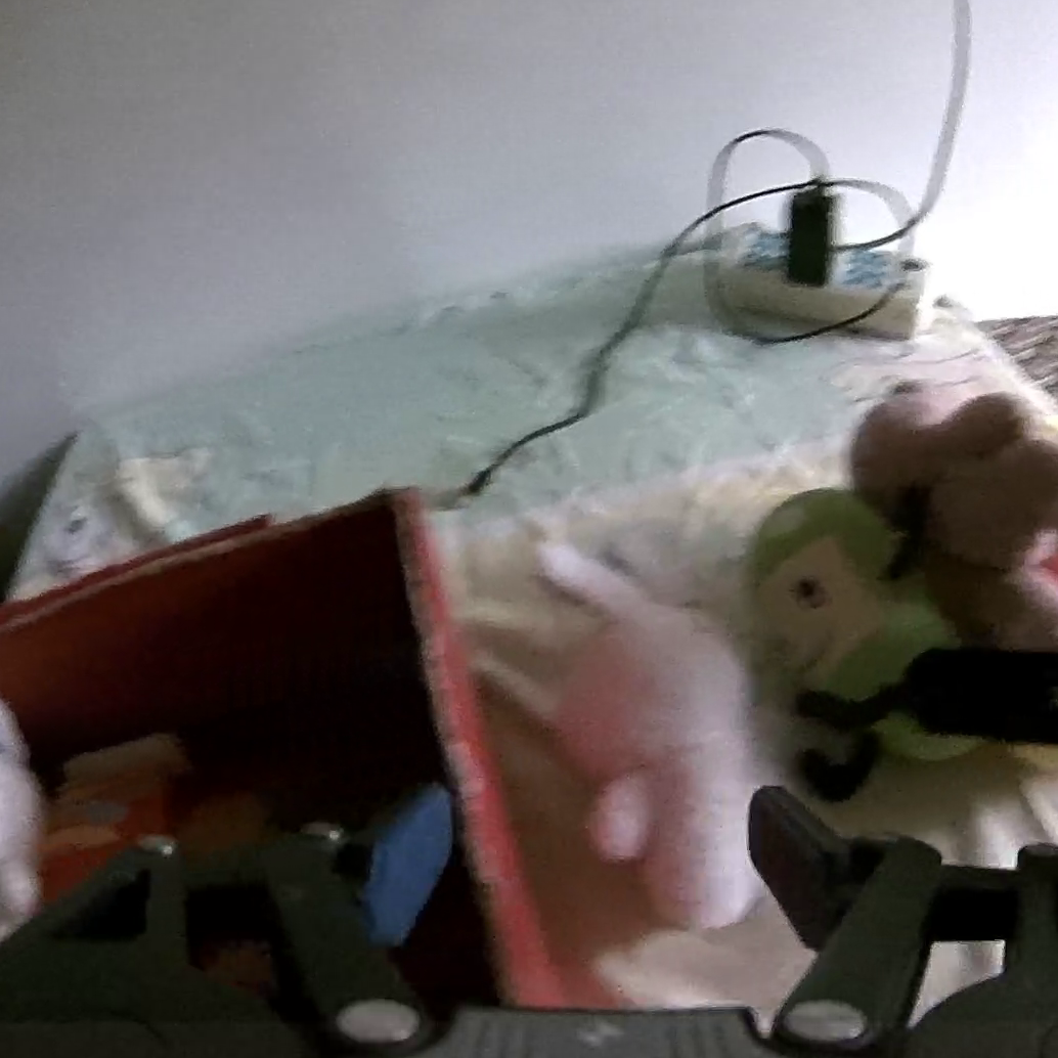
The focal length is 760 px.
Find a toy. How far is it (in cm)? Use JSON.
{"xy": [652, 707], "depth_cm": 26.7}
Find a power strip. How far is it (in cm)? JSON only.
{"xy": [754, 281], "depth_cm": 53.4}
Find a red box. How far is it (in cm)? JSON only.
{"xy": [300, 651], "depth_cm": 29.0}
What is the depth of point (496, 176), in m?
0.535
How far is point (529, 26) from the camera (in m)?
0.445
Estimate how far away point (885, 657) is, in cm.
28.2
